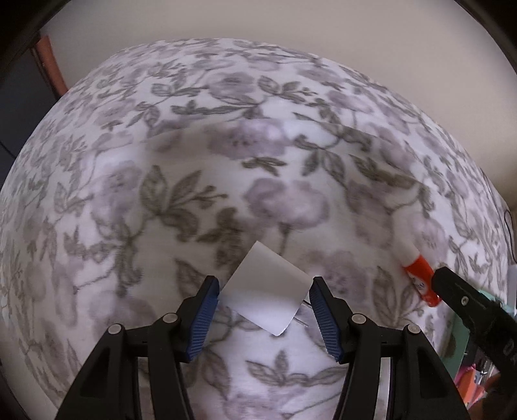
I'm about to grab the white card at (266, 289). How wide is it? 40 millimetres, roughly.
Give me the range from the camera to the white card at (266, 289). Looks like 103 millimetres.
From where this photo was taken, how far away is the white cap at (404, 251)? 134 millimetres, roughly.
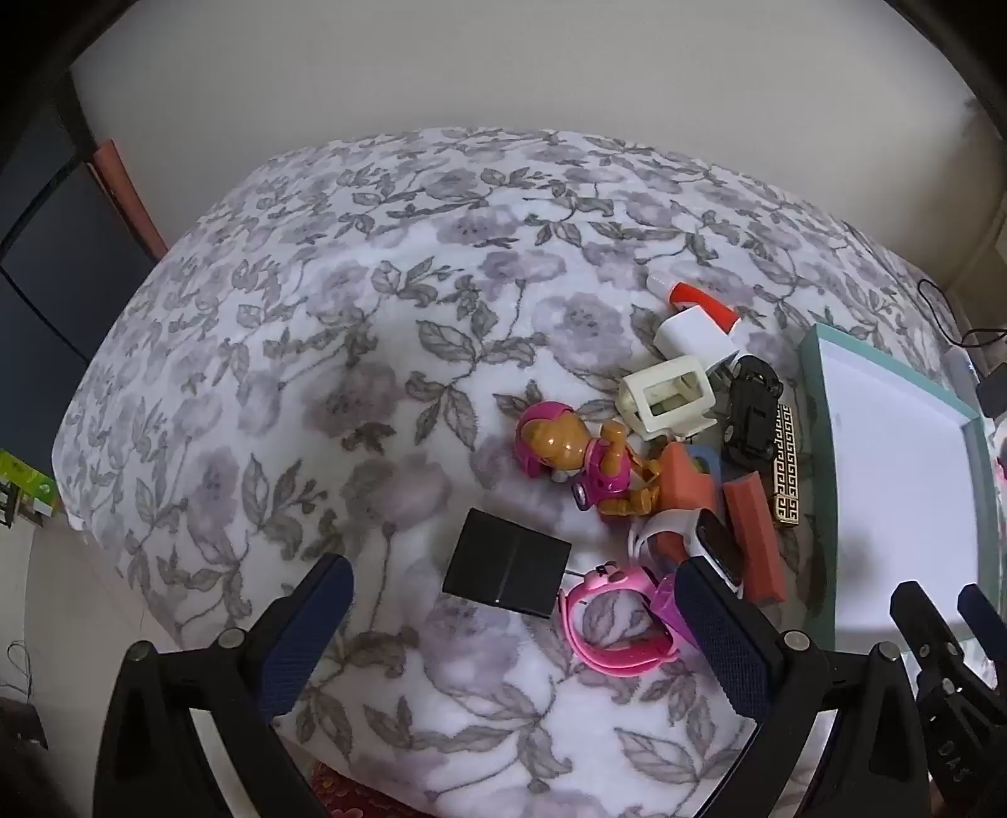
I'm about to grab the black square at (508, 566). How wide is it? 50 millimetres, roughly.
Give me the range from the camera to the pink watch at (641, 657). Looks like 159 millimetres.
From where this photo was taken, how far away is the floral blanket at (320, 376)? 250 millimetres, roughly.
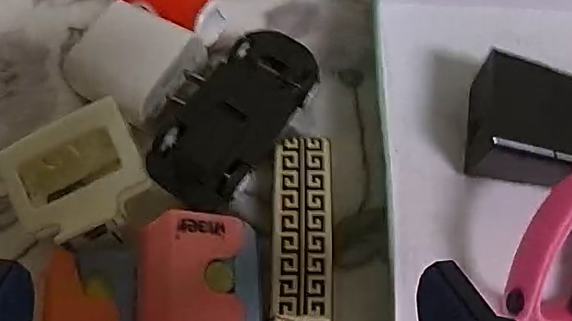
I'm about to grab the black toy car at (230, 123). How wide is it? 34 millimetres, roughly.
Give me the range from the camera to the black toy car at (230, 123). Looks like 171 millimetres.
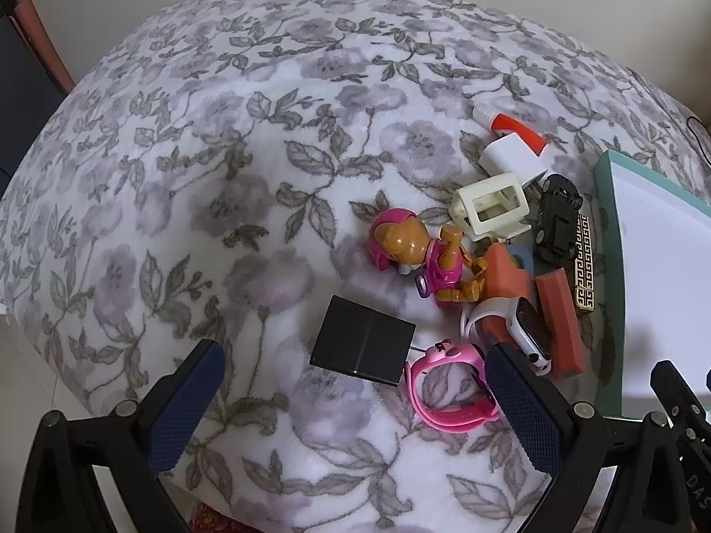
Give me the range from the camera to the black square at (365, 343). Looks like 165 millimetres.
